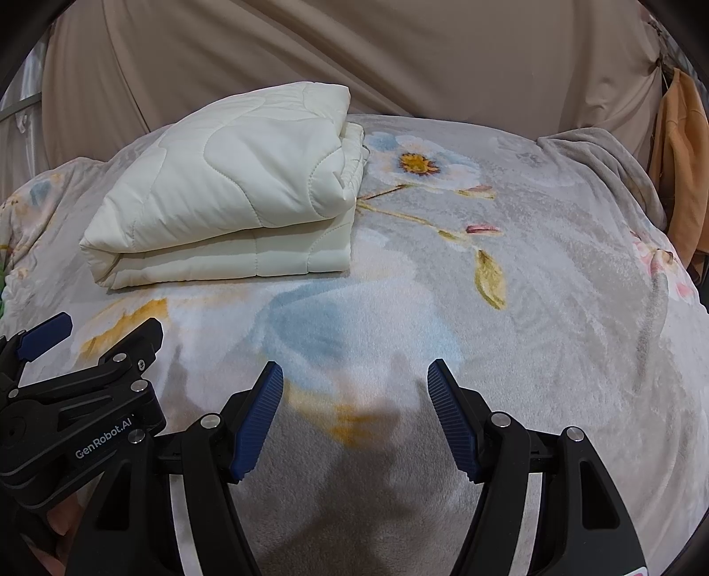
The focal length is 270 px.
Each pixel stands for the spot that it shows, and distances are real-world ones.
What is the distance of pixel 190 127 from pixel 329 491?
0.861 ft

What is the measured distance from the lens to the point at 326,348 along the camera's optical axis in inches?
5.71

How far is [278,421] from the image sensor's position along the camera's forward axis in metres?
0.120

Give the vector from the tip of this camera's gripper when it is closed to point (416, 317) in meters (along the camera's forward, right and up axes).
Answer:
(0.032, 0.036, 0.024)

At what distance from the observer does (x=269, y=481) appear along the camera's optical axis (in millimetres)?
100

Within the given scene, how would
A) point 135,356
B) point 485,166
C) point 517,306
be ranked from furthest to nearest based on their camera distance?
point 485,166
point 517,306
point 135,356

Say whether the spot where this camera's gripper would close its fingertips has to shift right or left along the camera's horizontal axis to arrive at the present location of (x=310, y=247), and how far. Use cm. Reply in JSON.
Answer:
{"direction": "left", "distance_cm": 2.9}

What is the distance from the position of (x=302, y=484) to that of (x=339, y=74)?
555mm

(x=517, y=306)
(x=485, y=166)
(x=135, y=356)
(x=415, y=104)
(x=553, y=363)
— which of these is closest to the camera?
(x=135, y=356)

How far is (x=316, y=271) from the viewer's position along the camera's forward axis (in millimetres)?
177

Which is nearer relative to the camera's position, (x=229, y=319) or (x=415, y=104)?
(x=229, y=319)

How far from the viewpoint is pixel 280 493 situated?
96 mm

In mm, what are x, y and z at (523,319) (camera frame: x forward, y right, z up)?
(159, 113, -15)

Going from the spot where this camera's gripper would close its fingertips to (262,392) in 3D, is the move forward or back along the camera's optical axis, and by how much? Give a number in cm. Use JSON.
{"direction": "back", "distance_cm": 3.7}

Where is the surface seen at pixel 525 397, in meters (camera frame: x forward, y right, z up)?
(0.118, 0.091, -0.054)

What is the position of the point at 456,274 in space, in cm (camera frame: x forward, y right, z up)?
(19.1, 7.4, 1.6)

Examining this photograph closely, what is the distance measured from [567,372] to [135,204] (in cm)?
29.9

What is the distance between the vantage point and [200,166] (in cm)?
13.3

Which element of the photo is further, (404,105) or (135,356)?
(404,105)

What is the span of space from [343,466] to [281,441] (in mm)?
32

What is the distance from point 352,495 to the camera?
0.097 m

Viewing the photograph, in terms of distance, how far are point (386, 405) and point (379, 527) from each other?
0.200 ft

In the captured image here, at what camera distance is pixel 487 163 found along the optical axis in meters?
0.338

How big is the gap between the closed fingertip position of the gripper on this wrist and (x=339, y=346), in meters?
0.022

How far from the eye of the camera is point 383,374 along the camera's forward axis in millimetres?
137

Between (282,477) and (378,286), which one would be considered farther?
(378,286)

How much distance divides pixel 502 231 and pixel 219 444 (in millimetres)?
277
